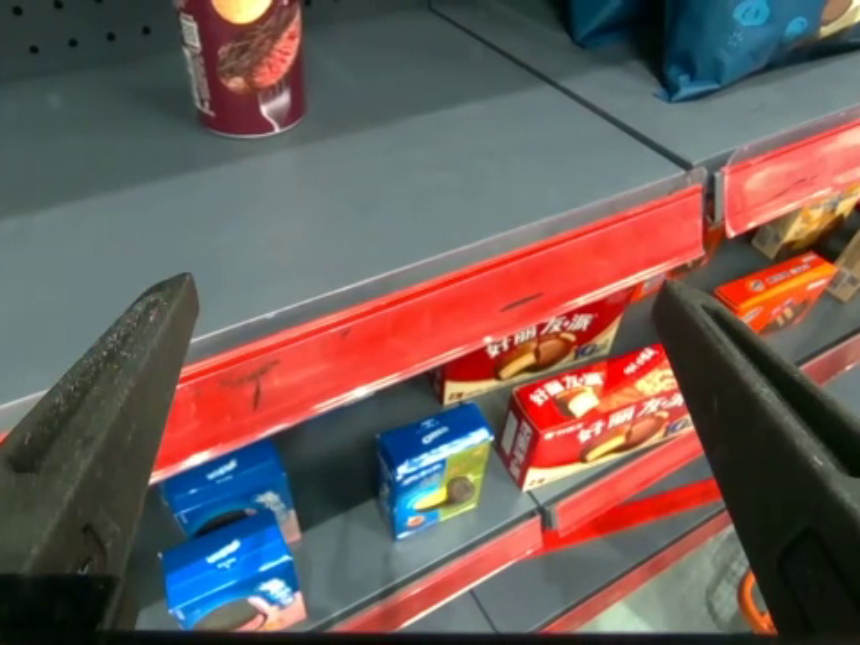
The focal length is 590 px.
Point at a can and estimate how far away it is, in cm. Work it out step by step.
Location: (240, 61)
Opposite edges: (188, 69), (301, 67)
Apparent size = √((301 − 188)² + (69 − 67)²) = 113 px
True size ≈ 5.6 cm
Depth = focal length × true size / apparent size = 590 × 5.6 / 113 = 29.2 cm
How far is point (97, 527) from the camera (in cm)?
8.2
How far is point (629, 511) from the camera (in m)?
0.963
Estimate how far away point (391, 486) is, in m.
0.506
